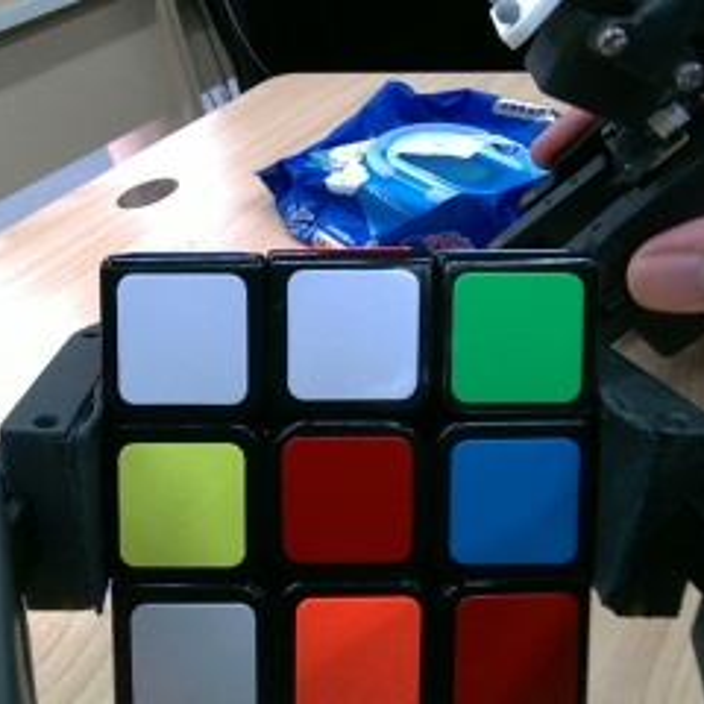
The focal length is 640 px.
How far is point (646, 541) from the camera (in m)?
0.073
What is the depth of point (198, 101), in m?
1.925
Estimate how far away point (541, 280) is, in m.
0.081
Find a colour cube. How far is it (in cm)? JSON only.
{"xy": [350, 444], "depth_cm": 8.0}
